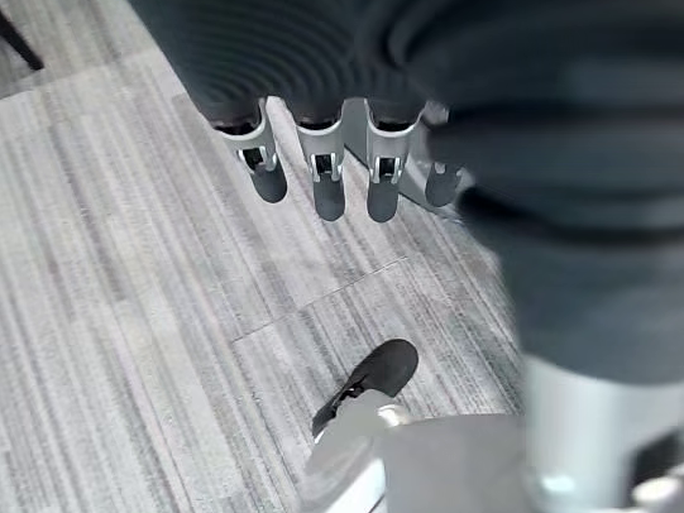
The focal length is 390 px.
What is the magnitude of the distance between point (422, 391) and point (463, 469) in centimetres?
37.6

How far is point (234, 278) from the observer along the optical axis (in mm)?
590

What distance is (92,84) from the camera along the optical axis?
680mm

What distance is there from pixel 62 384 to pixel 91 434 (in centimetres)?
7.7

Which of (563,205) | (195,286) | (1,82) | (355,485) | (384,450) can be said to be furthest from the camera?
(1,82)

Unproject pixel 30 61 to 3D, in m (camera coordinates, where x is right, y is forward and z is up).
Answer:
(-0.503, 0.678, 0.316)

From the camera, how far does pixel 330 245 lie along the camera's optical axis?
2.004ft

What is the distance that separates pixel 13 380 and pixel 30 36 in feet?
1.874

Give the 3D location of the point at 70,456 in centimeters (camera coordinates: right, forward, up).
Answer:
(-34.3, 51.6, -25.4)

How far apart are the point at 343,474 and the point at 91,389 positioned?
411 mm

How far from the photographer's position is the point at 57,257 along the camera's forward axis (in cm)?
59.2

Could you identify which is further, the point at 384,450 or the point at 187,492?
the point at 187,492

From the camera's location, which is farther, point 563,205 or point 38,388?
point 38,388

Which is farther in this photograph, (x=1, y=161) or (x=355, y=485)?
(x=1, y=161)

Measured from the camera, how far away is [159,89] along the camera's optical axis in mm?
683

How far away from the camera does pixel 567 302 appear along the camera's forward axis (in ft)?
0.260

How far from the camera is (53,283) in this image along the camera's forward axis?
58.1cm

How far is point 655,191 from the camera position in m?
0.061

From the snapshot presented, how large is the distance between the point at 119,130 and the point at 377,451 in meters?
0.640

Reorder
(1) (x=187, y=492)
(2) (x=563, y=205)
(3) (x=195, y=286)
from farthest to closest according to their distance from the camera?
(3) (x=195, y=286)
(1) (x=187, y=492)
(2) (x=563, y=205)

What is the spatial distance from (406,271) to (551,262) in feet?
1.744

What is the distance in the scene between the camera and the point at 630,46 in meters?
0.050

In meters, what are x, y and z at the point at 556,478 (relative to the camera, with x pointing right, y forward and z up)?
(0.062, 0.110, -0.064)
